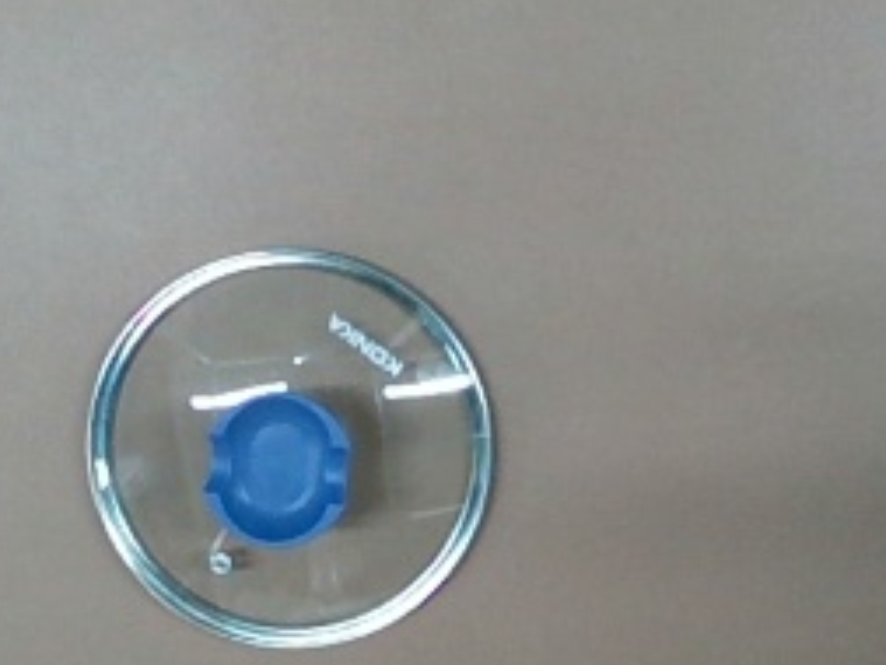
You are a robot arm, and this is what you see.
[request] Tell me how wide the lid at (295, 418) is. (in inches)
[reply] Roughly 6.8 in.
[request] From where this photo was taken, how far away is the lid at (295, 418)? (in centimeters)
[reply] About 52.9 cm from the camera.
